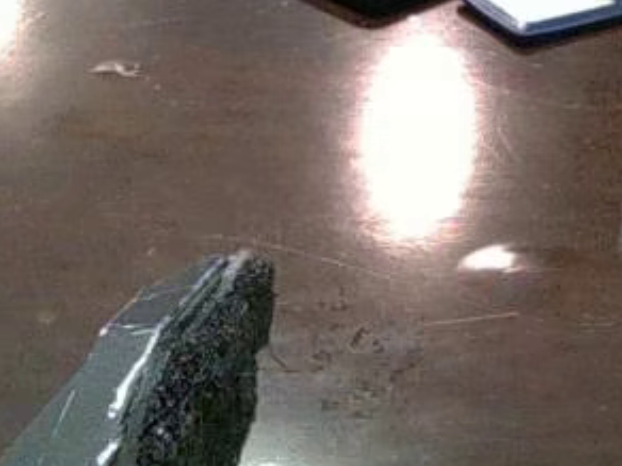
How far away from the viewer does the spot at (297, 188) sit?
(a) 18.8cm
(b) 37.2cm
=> b
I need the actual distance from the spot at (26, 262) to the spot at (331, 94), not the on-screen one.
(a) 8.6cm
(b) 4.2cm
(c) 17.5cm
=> c
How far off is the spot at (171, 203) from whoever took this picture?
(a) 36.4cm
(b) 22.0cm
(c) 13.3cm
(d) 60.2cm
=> a
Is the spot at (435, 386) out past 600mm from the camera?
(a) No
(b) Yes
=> a
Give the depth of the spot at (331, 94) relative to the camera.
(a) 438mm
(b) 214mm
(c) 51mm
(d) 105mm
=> a
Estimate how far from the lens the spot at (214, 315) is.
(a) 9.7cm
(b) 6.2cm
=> a
